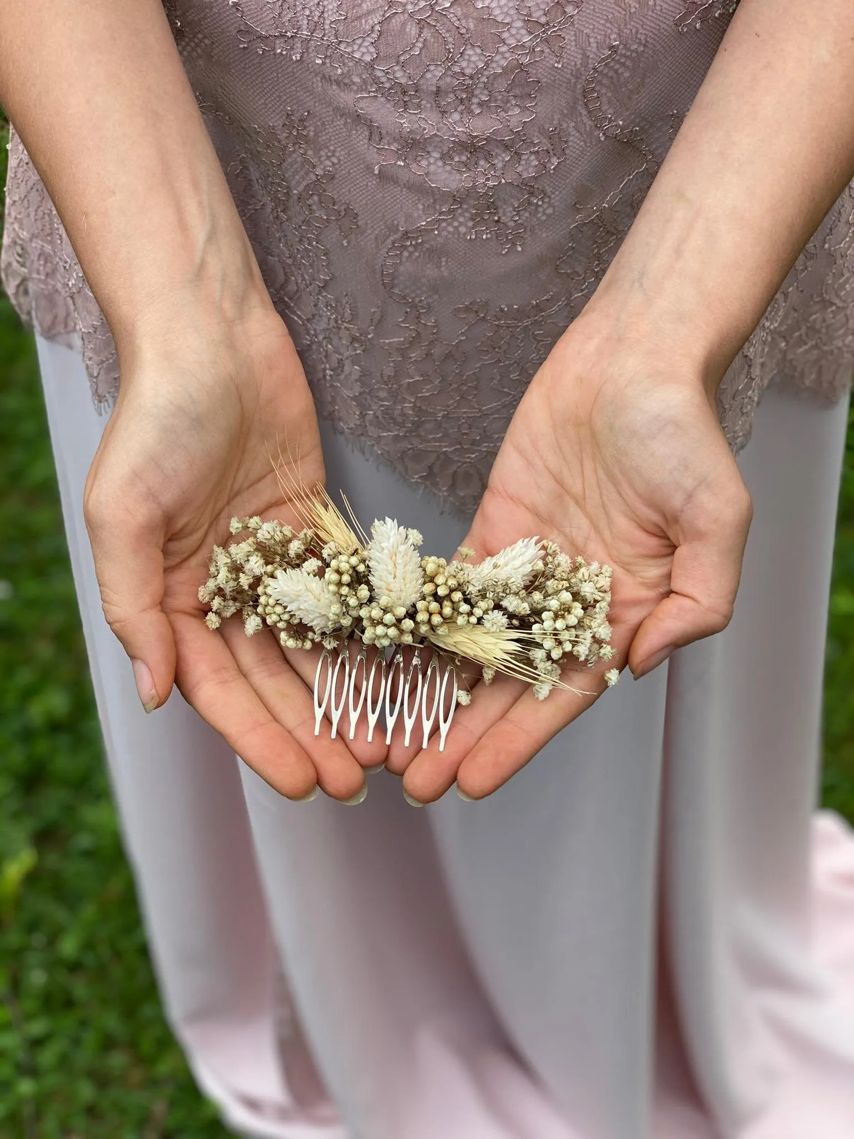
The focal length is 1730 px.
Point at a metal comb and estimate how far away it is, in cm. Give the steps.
Location: (387, 699)
Edge pixels: (314, 687), (456, 699)
Span in pixels = √((456 - 314)² + (699 - 687)²) = 143 px
True span ≈ 4.9 cm
Depth = focal length × true span / span in pixels = 1730 × 4.9 / 143 = 59.3 cm
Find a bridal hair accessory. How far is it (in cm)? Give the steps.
Location: (407, 614)
Edge pixels: (202, 587), (608, 642)
Span in pixels = √((608 - 202)² + (642 - 587)²) = 410 px
True span ≈ 13.8 cm
Depth = focal length × true span / span in pixels = 1730 × 13.8 / 410 = 58.2 cm
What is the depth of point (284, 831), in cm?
68.3
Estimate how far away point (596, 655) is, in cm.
57.7
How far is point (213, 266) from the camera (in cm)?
57.8
